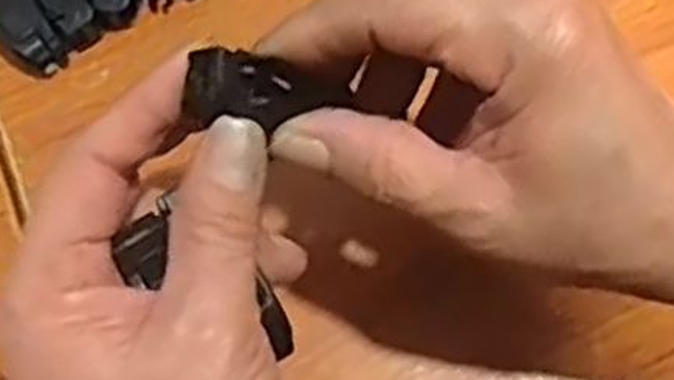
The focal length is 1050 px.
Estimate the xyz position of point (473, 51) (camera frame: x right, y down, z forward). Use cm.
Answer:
(3.4, -3.4, 25.6)

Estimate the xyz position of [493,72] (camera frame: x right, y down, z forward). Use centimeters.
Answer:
(3.9, -2.9, 25.6)

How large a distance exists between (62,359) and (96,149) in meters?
0.054

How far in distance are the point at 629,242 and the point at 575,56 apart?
0.162 feet

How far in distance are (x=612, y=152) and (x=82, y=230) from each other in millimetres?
136

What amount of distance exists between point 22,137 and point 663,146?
0.236 meters

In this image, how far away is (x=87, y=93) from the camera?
394 mm

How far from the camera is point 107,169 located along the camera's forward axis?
28.0cm

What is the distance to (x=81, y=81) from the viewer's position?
1.297 feet

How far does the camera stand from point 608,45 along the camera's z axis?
0.834 feet

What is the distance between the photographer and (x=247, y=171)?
281 mm

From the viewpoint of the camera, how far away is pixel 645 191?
0.258m

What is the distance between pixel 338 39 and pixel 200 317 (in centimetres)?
7.9

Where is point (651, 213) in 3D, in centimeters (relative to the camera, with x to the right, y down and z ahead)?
(7.9, 0.6, 26.0)

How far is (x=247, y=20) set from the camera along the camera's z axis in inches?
15.80

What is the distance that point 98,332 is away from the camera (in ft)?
0.870

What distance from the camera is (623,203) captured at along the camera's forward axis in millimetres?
259
